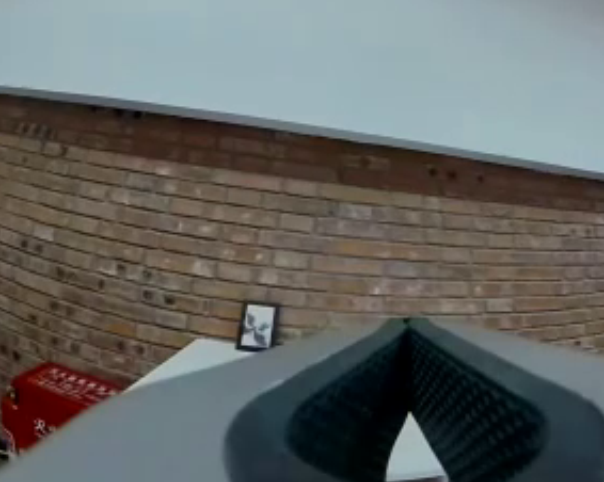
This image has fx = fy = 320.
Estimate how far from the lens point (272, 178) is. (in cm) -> The camera is 105.8 centimetres from point (272, 178).
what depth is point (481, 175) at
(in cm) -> 101.9 centimetres, roughly.
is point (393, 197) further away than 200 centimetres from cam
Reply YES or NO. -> NO.
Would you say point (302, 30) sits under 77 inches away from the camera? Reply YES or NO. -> YES.
